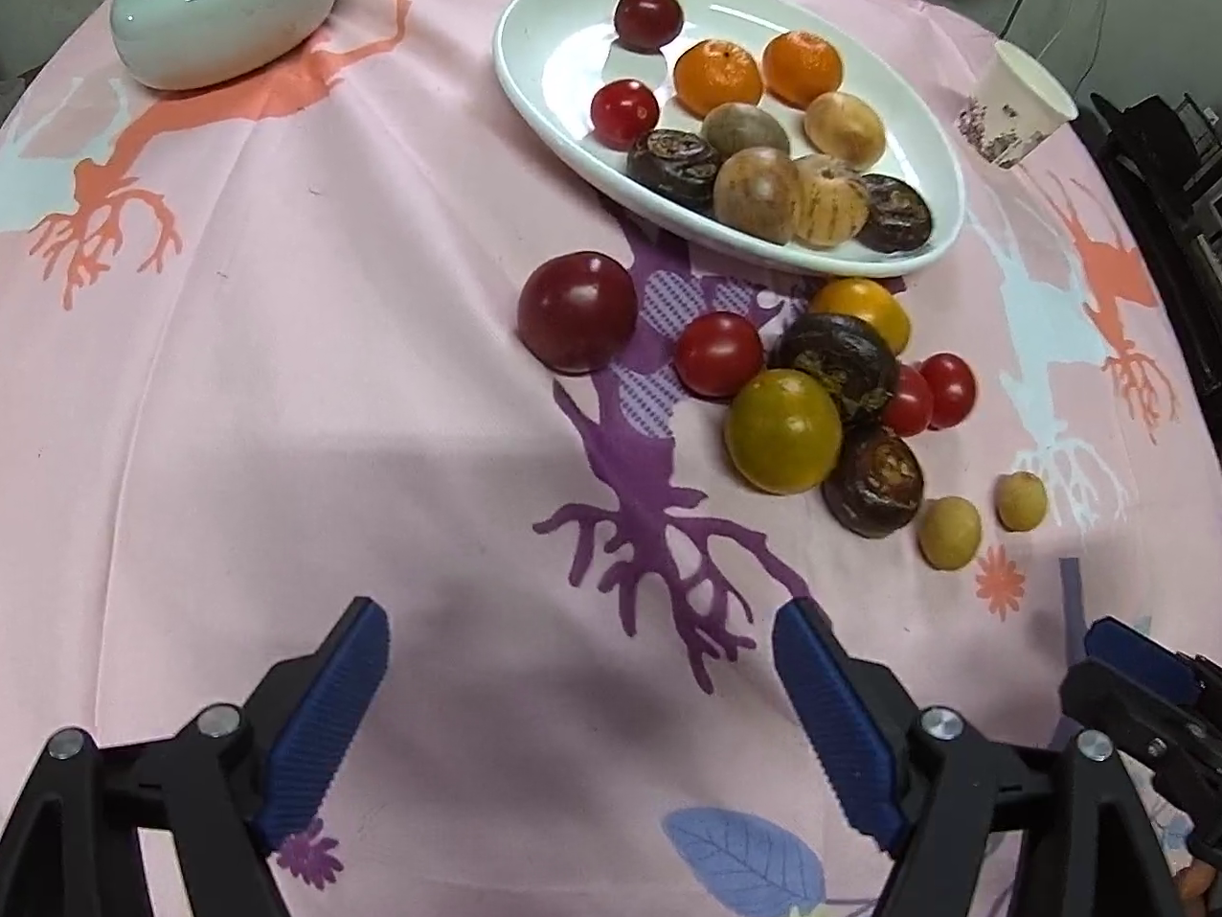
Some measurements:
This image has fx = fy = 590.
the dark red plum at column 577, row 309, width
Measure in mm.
Approximately 42mm

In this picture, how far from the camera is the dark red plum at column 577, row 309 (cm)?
Approximately 18.0cm

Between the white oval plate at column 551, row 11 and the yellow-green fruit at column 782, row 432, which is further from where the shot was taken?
The white oval plate

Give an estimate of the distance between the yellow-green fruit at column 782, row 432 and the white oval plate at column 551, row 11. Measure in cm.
Approximately 25.6cm

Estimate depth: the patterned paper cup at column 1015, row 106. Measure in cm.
Approximately 25.1cm

